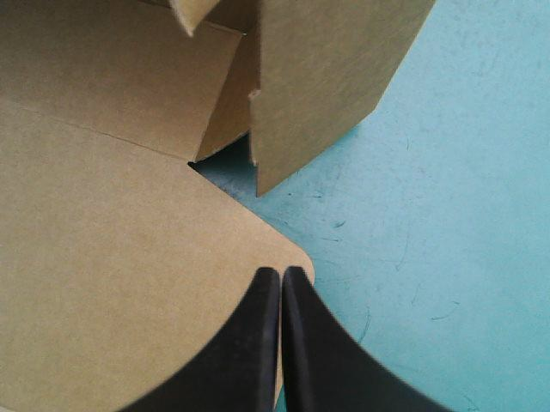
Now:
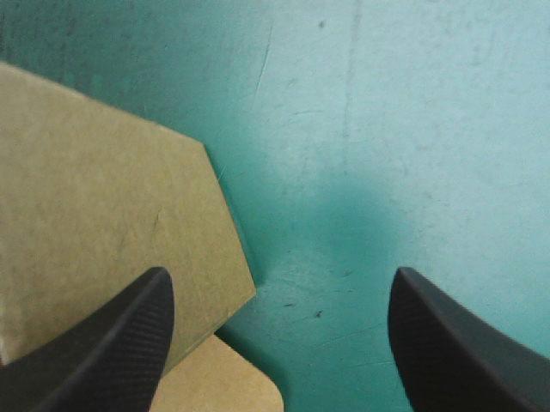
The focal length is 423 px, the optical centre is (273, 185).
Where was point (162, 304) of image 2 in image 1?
on the gripper
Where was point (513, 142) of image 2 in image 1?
[496, 141]
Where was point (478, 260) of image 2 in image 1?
[454, 233]
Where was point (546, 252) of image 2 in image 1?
[509, 237]
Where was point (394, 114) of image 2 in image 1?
[406, 96]
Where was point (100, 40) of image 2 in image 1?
out of view
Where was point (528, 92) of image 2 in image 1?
[513, 106]
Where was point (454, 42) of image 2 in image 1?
[462, 53]
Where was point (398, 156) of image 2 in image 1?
[403, 131]
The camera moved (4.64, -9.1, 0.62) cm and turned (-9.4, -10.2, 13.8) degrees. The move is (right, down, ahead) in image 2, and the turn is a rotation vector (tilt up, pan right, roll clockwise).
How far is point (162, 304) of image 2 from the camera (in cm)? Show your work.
Match in image 1: it moves with the camera, so can't triangulate
Depth ≈ 11.1 cm
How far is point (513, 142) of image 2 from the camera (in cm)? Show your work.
Match in image 1: (496, 141)
Lens distortion: small
Without the rotation = (496, 141) rotated by (9.4, 10.2, -13.8) degrees = (586, -12)
Disparity in y = -12 - 142 = -154 px
Pixels from centre = -12 - 185 = -197 px
Depth = (focal length · move down - pixels from centre · move ahead) / disparity = (423 · (-9.1) - (-197) · 0.62) / (-154) = (-3849.3 - (-122.14)) / (-154) = -3727.16 / (-154) = 24.2 cm
